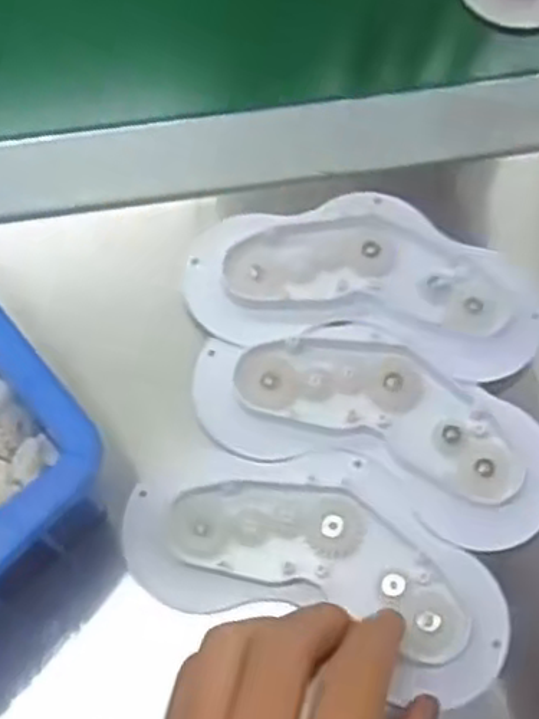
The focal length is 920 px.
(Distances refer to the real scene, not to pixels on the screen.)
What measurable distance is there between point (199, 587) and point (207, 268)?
0.439 feet

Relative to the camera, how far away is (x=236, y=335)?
1.257 ft

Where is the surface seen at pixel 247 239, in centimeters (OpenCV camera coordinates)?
(-0.9, -5.1, 39.9)

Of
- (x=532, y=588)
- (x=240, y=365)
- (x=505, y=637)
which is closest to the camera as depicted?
(x=505, y=637)

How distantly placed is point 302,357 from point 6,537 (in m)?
0.15

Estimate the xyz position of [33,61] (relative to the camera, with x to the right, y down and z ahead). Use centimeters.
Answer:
(-13.7, -17.4, 55.2)

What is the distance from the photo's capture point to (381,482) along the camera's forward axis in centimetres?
36.3

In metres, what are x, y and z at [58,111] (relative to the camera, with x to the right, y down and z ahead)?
(-0.126, -0.147, 0.561)

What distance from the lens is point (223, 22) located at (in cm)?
59.5

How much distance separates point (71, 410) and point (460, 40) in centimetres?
37.4

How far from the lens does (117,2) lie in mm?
571

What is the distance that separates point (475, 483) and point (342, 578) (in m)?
0.06

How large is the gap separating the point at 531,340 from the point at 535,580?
0.23 m

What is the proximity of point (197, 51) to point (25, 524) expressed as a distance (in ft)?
1.30

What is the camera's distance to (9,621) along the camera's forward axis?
362 millimetres

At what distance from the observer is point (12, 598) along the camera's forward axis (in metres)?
0.36

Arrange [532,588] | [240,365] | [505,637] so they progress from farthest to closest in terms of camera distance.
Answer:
1. [532,588]
2. [240,365]
3. [505,637]

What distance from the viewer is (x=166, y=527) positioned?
353 millimetres

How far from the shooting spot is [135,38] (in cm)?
57.8

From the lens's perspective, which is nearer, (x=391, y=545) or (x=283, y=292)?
(x=391, y=545)

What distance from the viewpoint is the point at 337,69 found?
1.983ft

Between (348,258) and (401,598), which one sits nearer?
(401,598)
